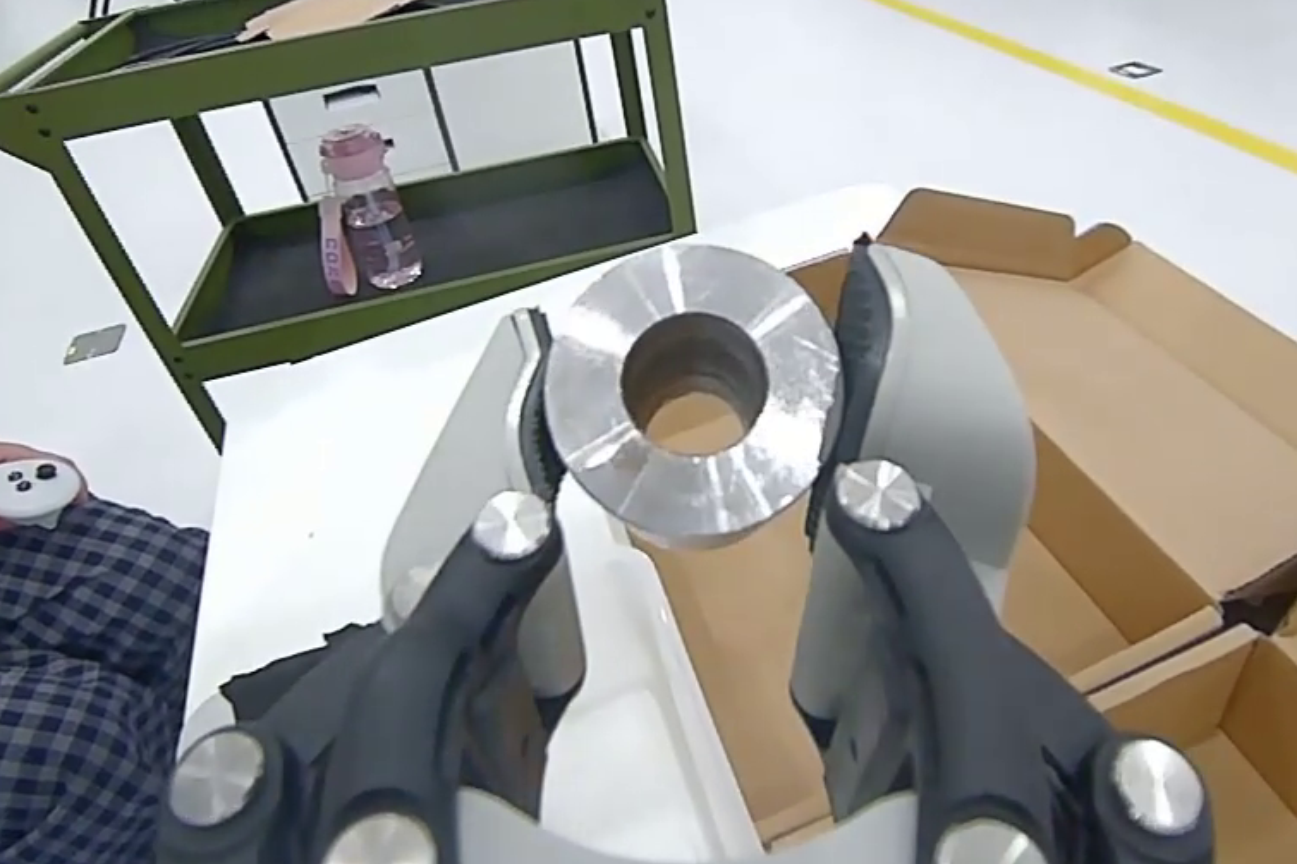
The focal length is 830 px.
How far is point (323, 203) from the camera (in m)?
1.056
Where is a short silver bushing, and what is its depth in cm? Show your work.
Location: (677, 320)
Edges: (545, 395), (835, 395)
Apparent size = 835 − 545 = 290 px
True size ≈ 3.8 cm
Distance = focal length × true size / apparent size = 830 × 3.8 / 290 = 10.9 cm
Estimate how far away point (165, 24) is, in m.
1.026
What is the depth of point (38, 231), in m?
2.308
